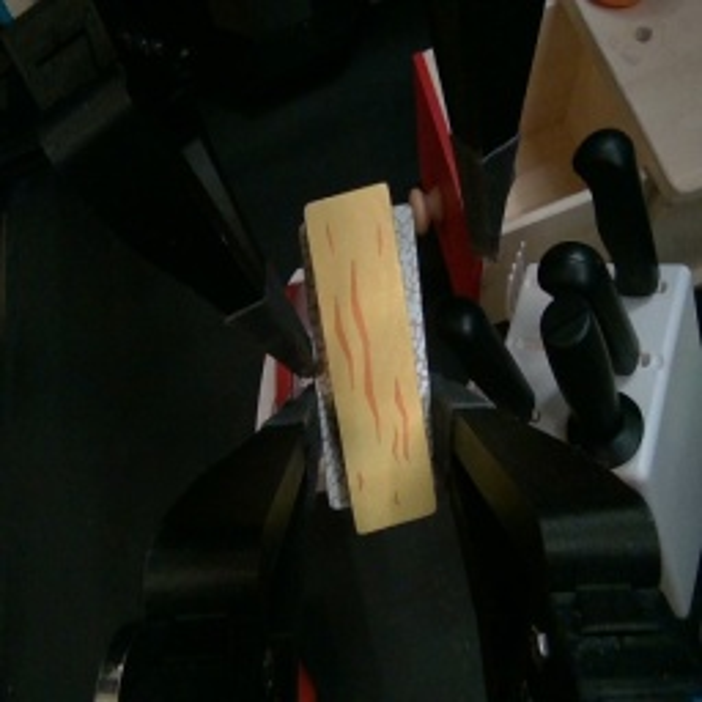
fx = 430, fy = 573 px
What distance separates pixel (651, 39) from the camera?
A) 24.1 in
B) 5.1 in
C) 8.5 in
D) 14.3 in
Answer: C) 8.5 in
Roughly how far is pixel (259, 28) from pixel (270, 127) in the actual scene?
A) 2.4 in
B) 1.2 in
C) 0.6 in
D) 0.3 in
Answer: A) 2.4 in
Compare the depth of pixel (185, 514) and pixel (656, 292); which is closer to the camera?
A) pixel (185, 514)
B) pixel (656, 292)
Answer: A) pixel (185, 514)
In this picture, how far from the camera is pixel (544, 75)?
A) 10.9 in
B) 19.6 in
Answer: A) 10.9 in
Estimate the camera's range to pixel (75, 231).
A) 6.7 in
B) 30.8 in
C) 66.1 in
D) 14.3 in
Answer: D) 14.3 in
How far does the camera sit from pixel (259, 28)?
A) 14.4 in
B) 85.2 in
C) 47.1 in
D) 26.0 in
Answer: A) 14.4 in
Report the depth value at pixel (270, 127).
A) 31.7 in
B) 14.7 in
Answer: B) 14.7 in
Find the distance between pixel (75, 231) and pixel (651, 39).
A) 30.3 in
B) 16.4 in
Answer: B) 16.4 in
